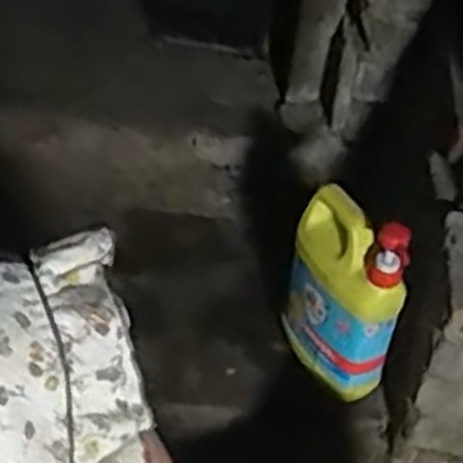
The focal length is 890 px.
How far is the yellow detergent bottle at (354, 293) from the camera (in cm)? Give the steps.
Edge pixels: (360, 207), (329, 387)
True size ≈ 19.6 cm
Size in the image = √((360 − 329)² + (387 − 207)²) = 183 px
Distance from the camera = focal length × true size ÷ size in the image = 890 × 19.6 ÷ 183 = 95.3 cm
